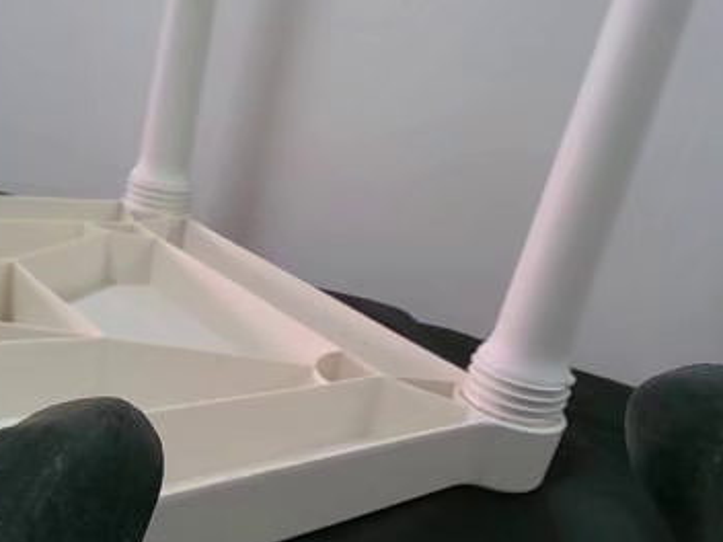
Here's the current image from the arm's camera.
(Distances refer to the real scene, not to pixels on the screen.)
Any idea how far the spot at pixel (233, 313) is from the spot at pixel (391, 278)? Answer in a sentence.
The straight-line distance between the spot at pixel (233, 313) and the spot at pixel (391, 278) is 5.6in.
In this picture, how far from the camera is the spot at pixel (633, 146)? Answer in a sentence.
The picture puts the spot at pixel (633, 146) at a depth of 13.2in.
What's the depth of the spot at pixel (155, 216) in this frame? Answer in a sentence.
Along the camera's viewing axis, the spot at pixel (155, 216) is 21.1in out.
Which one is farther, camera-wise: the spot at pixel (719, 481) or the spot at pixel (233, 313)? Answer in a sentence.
Between the spot at pixel (233, 313) and the spot at pixel (719, 481), the one that lies farther from the camera is the spot at pixel (233, 313).
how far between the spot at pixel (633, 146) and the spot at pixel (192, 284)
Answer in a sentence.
Between the spot at pixel (633, 146) and the spot at pixel (192, 284), the distance is 9.9in.
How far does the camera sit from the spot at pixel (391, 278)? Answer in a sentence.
Relative to the camera, the spot at pixel (391, 278) sits at a depth of 21.8in.
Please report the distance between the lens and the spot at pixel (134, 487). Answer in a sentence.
The z-distance from the camera to the spot at pixel (134, 487) is 3.6in.
